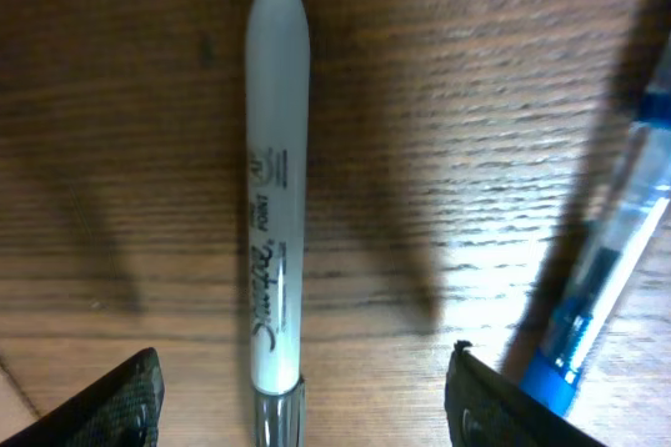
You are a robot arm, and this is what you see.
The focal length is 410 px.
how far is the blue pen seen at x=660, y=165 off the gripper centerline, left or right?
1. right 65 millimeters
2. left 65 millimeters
1. right 65 millimeters
